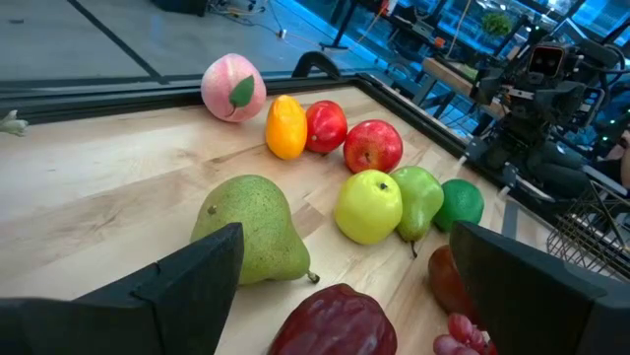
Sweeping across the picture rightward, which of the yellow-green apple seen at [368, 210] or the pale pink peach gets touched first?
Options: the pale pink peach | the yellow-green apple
the pale pink peach
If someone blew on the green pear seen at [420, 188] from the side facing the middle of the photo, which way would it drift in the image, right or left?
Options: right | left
right
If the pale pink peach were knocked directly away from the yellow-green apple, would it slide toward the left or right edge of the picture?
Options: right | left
left
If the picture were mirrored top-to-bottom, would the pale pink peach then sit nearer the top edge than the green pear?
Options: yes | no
no
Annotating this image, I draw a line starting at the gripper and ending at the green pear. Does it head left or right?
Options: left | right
right
